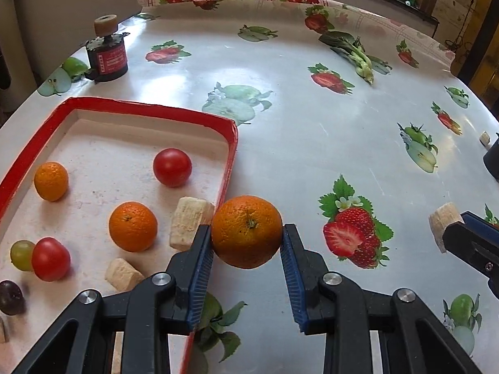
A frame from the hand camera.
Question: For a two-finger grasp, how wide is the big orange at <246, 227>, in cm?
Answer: 3.3

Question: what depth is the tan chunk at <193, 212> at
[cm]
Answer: 17.1

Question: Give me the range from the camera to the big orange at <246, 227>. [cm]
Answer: 10.9

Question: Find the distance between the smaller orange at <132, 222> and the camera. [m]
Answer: 0.154

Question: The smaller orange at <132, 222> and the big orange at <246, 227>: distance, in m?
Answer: 0.089

